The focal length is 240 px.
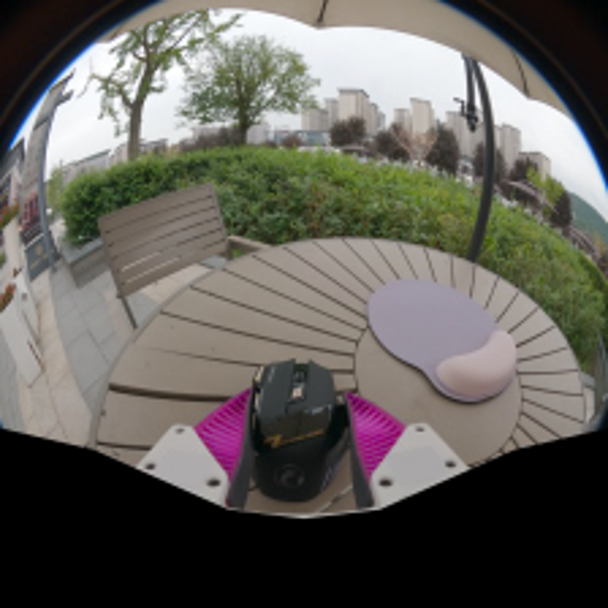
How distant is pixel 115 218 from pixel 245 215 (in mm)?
1640

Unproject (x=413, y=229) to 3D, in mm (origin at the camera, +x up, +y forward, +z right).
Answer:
(495, 1422, 735)

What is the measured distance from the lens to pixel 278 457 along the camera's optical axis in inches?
4.15

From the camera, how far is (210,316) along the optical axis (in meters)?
0.304

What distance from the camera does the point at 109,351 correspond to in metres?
1.138

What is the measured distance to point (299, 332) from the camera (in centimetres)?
28.4

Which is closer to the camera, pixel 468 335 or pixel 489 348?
pixel 489 348

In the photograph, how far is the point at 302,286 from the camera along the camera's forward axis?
36.9 cm

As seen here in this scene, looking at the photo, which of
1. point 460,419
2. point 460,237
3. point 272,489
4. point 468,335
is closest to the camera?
point 272,489

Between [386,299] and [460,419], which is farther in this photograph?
[386,299]

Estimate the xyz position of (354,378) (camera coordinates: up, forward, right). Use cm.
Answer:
(-7.7, 22.9, 5.1)

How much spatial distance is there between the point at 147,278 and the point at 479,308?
91.4 cm

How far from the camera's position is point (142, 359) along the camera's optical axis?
0.753ft

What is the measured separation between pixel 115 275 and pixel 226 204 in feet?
5.612

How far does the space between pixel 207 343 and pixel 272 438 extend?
0.187 m

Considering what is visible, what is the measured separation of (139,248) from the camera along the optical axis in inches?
25.57

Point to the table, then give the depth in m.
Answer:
[245,340], 0.269 m

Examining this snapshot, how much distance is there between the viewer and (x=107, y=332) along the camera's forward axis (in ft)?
4.175
